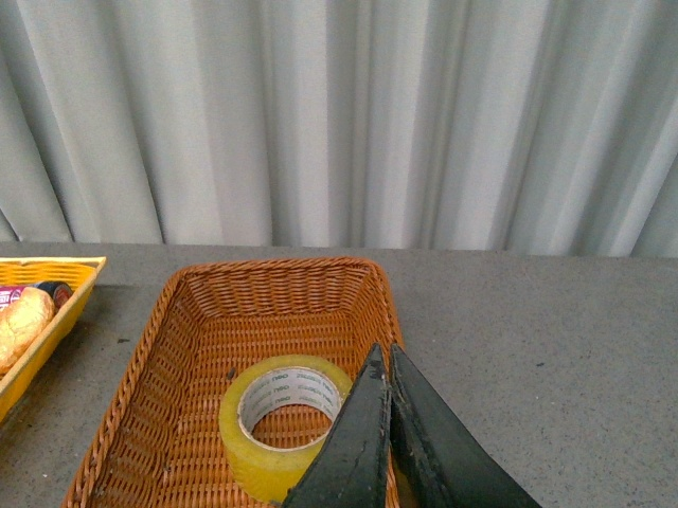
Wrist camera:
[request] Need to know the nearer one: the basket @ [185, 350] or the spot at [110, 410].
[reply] the spot at [110, 410]
